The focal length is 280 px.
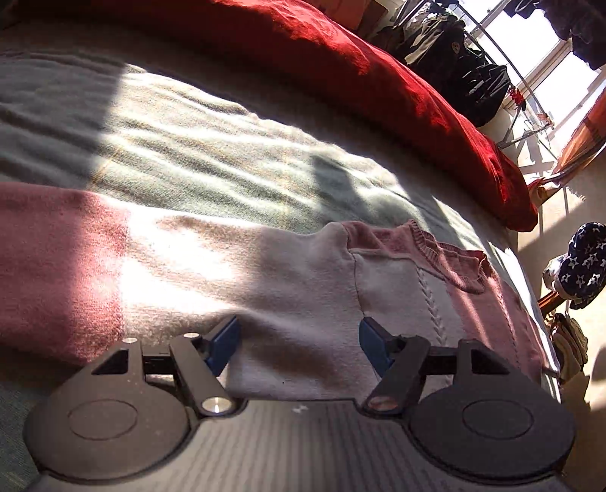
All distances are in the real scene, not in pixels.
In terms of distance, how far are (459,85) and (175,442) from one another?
222.4cm

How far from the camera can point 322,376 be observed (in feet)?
0.545

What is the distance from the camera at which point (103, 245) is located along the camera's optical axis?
0.462 ft

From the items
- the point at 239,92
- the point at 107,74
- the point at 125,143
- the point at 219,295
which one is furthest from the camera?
the point at 239,92

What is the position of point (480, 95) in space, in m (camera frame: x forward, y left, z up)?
(1.282, -1.126, 0.996)

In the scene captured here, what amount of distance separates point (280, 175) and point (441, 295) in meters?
0.223

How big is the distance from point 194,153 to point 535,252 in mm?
2054

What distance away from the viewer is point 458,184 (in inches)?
26.17

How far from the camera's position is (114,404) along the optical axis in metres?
0.053

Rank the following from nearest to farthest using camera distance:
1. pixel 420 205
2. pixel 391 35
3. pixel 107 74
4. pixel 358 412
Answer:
pixel 358 412 → pixel 107 74 → pixel 420 205 → pixel 391 35

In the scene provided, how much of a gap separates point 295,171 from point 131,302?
222 mm

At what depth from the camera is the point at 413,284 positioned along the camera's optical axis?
271mm

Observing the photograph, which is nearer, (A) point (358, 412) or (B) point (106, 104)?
(A) point (358, 412)

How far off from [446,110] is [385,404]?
0.755 meters

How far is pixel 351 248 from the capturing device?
0.246 meters

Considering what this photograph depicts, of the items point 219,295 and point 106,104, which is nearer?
point 219,295

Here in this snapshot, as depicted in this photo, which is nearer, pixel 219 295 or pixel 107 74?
pixel 219 295

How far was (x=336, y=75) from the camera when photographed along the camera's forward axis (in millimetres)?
437

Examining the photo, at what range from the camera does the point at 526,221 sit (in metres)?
0.793

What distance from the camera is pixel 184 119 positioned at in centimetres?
25.6

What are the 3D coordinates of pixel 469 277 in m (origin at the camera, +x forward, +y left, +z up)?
(0.371, -0.255, -0.033)

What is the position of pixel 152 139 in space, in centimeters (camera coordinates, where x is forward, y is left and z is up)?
(21.6, 13.4, 10.5)

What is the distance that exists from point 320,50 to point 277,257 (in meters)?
0.423
